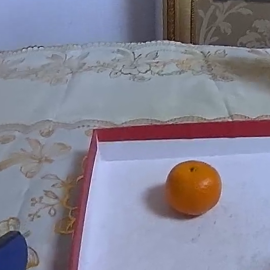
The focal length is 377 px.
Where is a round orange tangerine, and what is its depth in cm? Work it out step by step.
Position in the image: (193, 188)
Opposite edges: (165, 188), (221, 188)
Size in pixels = 221 − 165 = 56 px
Real size ≈ 4.4 cm
Depth = focal length × real size / size in pixels = 377 × 4.4 / 56 = 29.6 cm
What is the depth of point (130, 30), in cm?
99.0
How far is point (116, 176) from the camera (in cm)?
34.2
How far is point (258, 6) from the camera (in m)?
0.925
